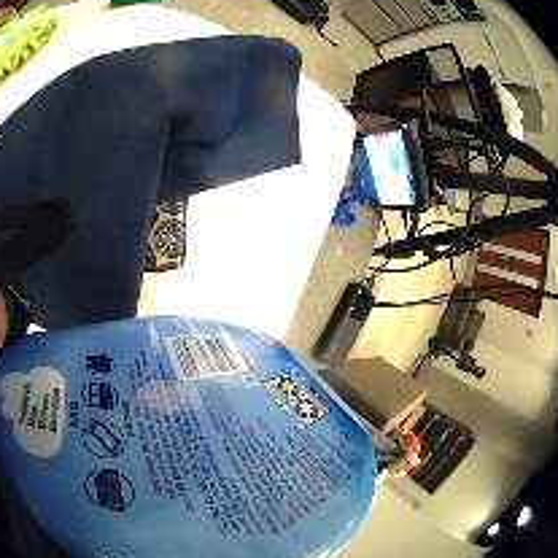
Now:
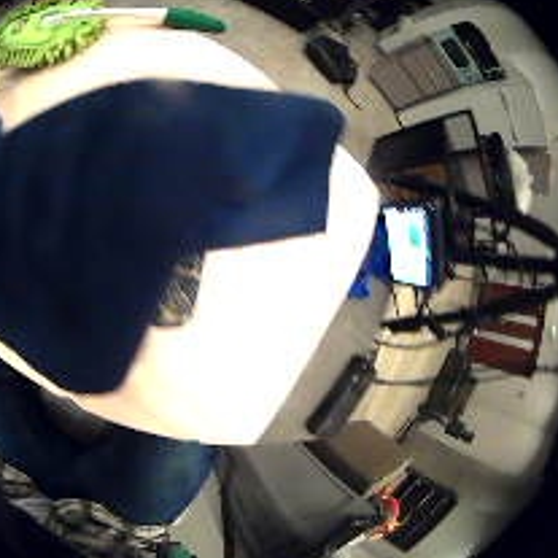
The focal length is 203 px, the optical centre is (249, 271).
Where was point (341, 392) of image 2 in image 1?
[341, 316]
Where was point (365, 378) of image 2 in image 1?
[364, 304]
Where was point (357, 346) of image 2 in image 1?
[350, 273]
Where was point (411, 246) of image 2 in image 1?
[392, 170]
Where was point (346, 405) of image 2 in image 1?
[349, 329]
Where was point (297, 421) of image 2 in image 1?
[304, 349]
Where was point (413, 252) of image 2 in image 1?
[395, 174]
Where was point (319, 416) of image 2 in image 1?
[324, 342]
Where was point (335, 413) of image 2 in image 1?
[339, 337]
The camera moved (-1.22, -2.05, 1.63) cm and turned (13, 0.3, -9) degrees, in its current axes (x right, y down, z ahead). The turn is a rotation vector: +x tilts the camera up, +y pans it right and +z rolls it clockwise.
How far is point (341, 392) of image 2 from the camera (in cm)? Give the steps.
In image 1: (341, 316)
Lens distortion: too large to triangulate
Estimated depth ≈ 26.5 cm
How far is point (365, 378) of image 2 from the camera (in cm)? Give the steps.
In image 1: (364, 304)
Lens distortion: too large to triangulate
Estimated depth ≈ 27.6 cm
